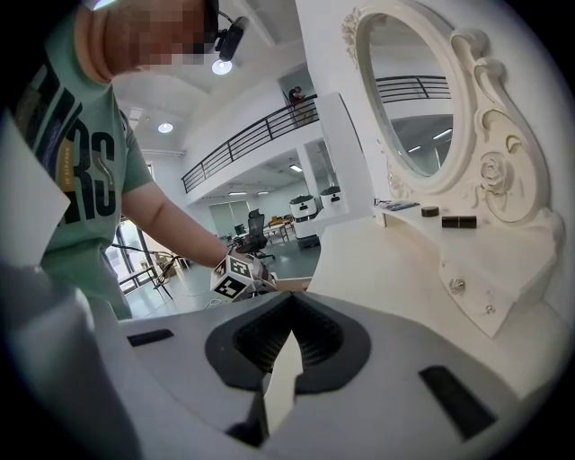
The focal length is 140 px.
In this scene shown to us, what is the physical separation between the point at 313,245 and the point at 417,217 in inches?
102.46

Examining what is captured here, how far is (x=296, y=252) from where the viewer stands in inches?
113.43

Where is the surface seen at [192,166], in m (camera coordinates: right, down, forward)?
(-4.045, -2.455, 4.655)

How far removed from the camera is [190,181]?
4.788 metres

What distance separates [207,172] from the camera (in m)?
4.458

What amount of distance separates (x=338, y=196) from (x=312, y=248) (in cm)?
118.3

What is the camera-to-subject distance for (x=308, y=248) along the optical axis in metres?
2.892

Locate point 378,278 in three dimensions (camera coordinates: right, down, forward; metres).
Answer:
(0.206, 0.124, 0.276)

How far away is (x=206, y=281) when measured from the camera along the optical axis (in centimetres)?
259.3

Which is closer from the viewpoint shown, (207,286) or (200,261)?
(200,261)

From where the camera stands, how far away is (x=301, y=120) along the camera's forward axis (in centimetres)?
308.8

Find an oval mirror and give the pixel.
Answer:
[422, 118]

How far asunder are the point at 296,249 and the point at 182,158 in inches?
246.32

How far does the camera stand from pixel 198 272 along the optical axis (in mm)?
3365

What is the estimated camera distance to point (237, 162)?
384.2cm

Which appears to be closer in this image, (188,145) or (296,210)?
(296,210)

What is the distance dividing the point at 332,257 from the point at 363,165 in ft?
3.265
